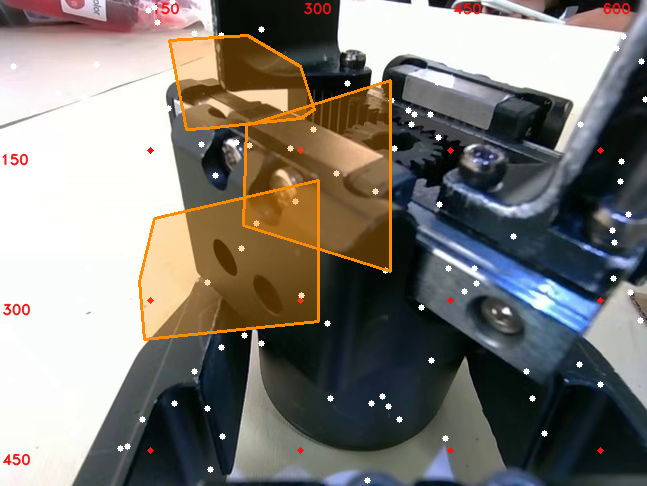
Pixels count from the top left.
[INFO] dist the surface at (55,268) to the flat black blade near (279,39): 10.8 cm.
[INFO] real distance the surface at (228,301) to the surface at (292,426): 4.0 cm.
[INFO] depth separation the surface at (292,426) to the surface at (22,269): 3.6 cm.
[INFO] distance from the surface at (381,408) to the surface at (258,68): 6.4 cm.
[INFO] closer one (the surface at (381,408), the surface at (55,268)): The surface at (381,408).
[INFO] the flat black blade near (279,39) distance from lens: 6.7 cm.
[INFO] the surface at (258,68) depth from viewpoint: 6.6 cm.
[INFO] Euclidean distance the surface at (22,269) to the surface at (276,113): 11.4 cm.
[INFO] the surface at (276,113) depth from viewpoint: 6.0 cm.
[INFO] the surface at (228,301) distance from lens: 6.8 cm.
